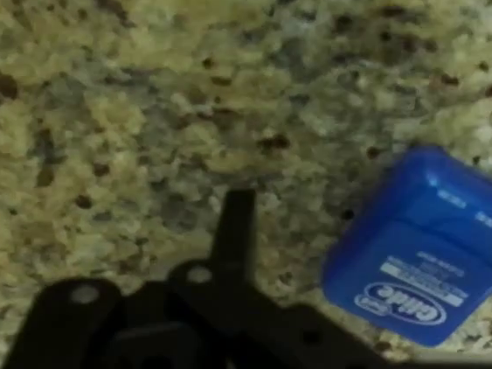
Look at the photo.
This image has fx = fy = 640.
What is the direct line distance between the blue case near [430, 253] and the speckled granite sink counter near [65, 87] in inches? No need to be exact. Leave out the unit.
4
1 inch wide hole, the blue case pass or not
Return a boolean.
false
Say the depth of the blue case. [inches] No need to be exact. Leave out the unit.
6
